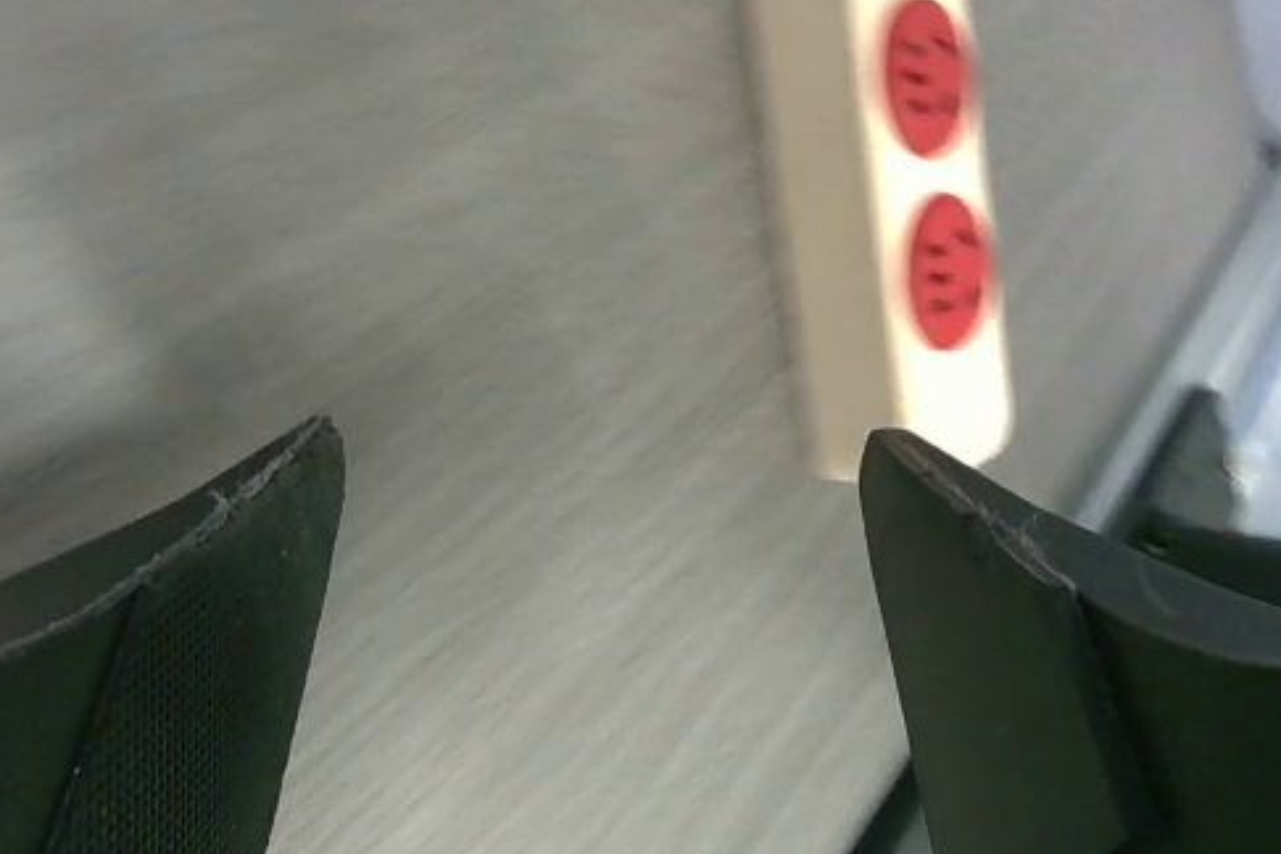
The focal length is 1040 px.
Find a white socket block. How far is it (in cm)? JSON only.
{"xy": [871, 106], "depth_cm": 22.0}
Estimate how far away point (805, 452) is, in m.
0.250
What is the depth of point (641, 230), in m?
0.212
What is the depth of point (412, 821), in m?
0.175
